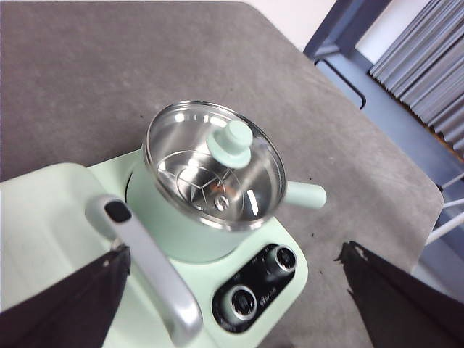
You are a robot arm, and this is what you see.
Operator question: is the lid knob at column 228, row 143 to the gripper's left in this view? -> Yep
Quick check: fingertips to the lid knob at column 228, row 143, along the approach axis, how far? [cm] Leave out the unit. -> 19.9
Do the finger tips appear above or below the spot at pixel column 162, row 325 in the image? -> Above
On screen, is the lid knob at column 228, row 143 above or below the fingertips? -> Above
